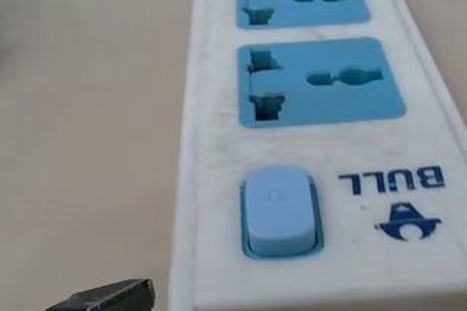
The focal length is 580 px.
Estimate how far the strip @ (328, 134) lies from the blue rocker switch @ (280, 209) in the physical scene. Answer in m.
0.024 metres
